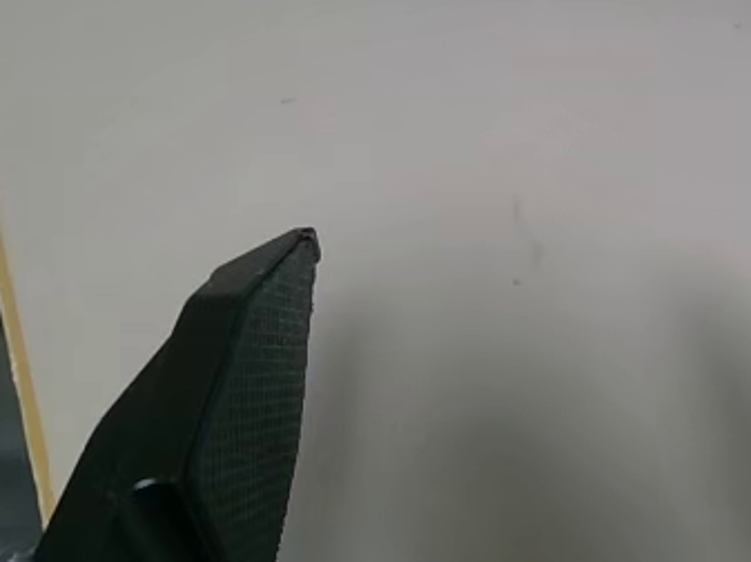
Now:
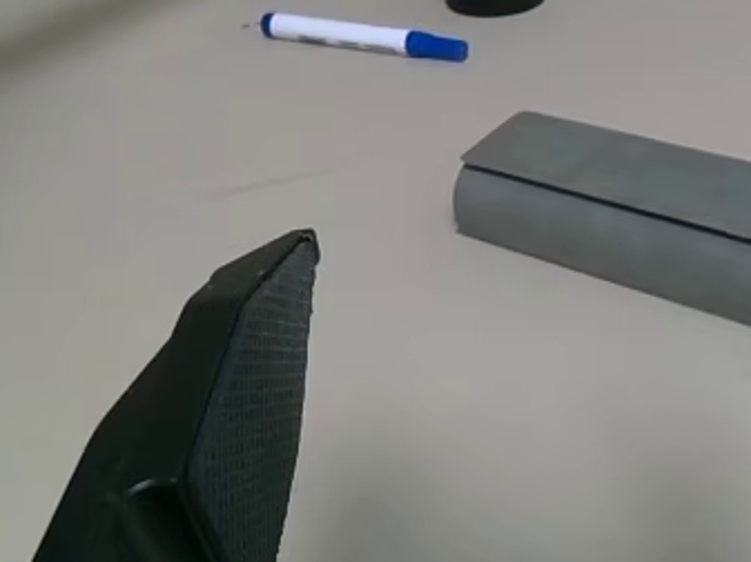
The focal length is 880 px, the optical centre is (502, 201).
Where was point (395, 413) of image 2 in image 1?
[386, 32]
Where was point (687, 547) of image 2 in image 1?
[665, 149]
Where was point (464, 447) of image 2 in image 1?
[453, 62]
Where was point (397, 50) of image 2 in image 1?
out of view
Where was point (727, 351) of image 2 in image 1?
out of view
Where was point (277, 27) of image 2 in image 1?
out of view
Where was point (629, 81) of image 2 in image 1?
out of view
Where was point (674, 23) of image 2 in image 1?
out of view
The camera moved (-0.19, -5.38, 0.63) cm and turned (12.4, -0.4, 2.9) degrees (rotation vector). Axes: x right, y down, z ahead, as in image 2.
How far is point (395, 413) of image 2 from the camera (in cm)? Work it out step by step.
Match in image 1: (386, 32)
Lens distortion: small
Without the rotation = (386, 32) rotated by (-12.4, 0.4, -2.9) degrees = (391, 230)
Parallax in y = 230 - 413 = -183 px
Pixels from centre = 230 - 201 = 29 px
Depth = (focal length * move down - pixels from centre * move ahead) / parallax = (880 * (-5.38) - 29 * 0.63) / (-183) = (-4734.4 - 18.27) / (-183) = -4752.67 / (-183) = 26.0 cm
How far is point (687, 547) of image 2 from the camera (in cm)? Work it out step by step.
Match in image 1: (665, 149)
Lens distortion: small
Without the rotation = (665, 149) rotated by (-12.4, 0.4, -2.9) degrees = (675, 332)
Parallax in y = 332 - 547 = -215 px
Pixels from centre = 332 - 201 = 131 px
Depth = (focal length * move down - pixels from centre * move ahead) / parallax = (880 * (-5.38) - 131 * 0.63) / (-215) = (-4734.4 - 82.53) / (-215) = -4816.93 / (-215) = 22.4 cm
